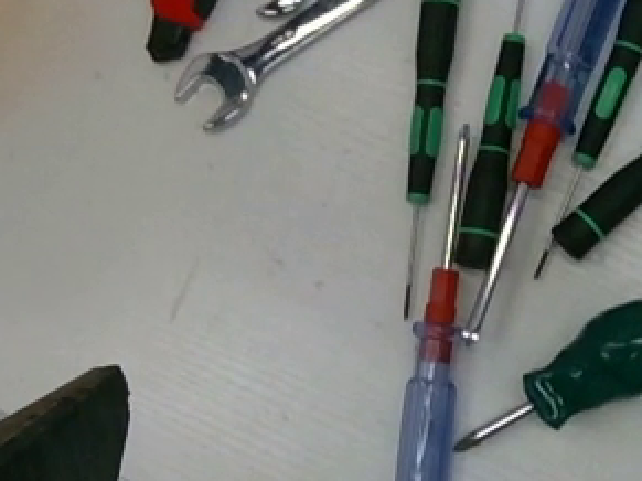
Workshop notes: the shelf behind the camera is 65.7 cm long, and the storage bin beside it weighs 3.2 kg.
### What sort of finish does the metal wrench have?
Shiny and smooth, like polished metal

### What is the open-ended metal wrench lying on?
A whitish flat surface

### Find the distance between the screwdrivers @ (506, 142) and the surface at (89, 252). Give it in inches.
7.8

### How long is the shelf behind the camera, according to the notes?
The notes say the shelf is 65.7 cm long.

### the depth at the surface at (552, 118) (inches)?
13.2

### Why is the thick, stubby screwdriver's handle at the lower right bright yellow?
It isn't yellow; it's dark green

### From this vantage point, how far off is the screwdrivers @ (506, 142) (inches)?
13.7

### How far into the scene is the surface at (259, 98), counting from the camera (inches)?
15.5

